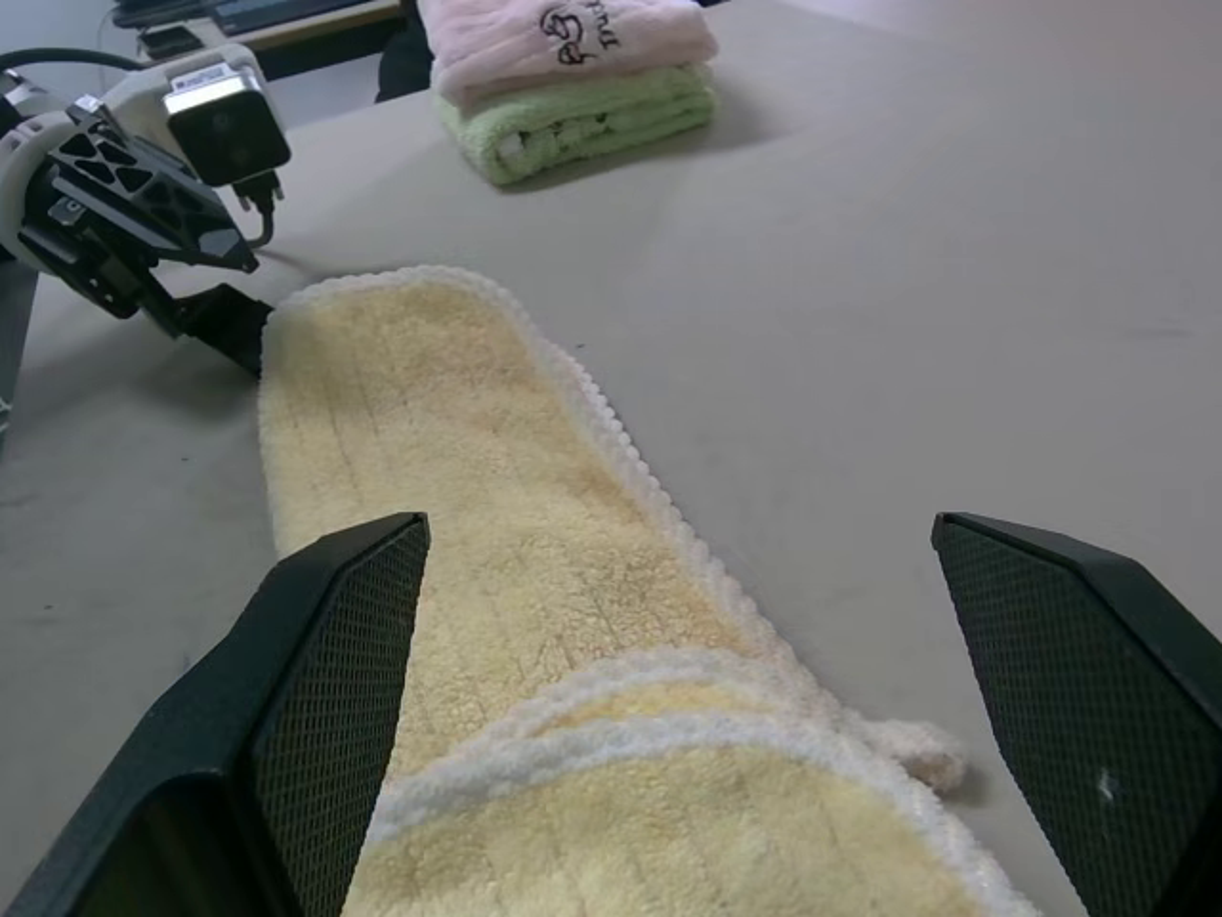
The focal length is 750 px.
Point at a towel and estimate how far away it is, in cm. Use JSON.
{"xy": [516, 134], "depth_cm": 43.4}
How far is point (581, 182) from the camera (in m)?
0.45
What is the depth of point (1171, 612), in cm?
6.8
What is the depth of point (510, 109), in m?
0.43
